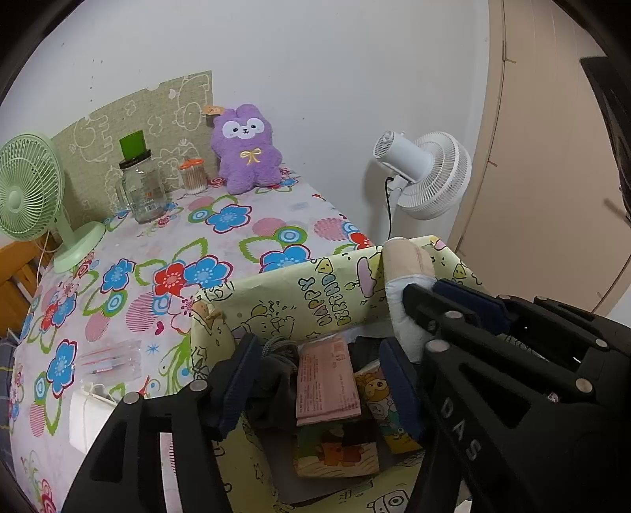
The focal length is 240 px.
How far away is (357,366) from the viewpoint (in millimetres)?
181

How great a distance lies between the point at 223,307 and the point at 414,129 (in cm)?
85.4

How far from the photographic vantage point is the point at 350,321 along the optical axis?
0.21 meters

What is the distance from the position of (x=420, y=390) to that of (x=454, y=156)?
0.64m

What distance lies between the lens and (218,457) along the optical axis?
74 millimetres

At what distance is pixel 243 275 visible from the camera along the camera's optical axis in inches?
11.41

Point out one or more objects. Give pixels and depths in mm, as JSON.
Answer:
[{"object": "dark cloth", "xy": [275, 378], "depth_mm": 136}, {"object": "open yellow-green cartoon-print box", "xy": [327, 303], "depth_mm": 181}, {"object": "flowered table", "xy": [237, 233], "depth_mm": 355}, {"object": "pink tissue pack", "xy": [327, 384], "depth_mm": 146}]

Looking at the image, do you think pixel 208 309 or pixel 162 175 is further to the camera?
pixel 162 175

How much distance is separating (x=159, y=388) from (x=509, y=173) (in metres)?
1.20

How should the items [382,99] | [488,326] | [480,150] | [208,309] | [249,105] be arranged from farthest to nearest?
[480,150] → [382,99] → [249,105] → [208,309] → [488,326]

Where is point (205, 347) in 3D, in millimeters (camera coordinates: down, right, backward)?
(39, -62, -119)

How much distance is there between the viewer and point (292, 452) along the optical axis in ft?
0.45

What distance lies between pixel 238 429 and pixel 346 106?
0.73m

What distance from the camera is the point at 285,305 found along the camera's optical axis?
16.7 cm

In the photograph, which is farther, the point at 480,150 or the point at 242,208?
the point at 480,150

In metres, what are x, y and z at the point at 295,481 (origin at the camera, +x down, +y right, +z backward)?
(0.146, -0.016, -0.126)

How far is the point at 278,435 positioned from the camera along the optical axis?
0.15 m

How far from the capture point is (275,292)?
0.514 feet
